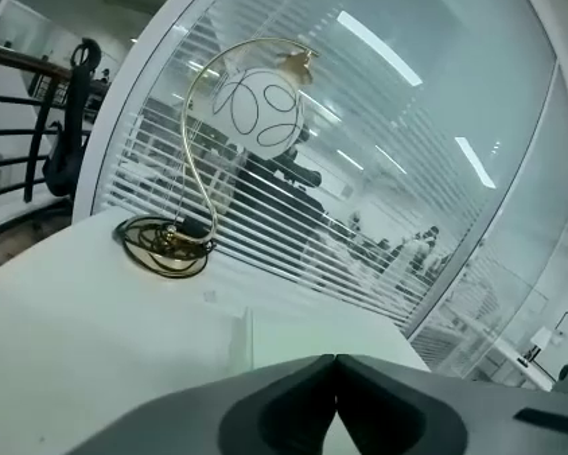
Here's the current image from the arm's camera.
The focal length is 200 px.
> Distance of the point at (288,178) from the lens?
43.8 cm
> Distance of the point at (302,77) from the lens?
27.8 cm
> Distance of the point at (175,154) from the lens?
40.0 cm
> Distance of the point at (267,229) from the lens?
45.6 cm
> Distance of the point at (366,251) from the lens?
50.2 cm
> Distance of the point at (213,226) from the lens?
33.5 cm
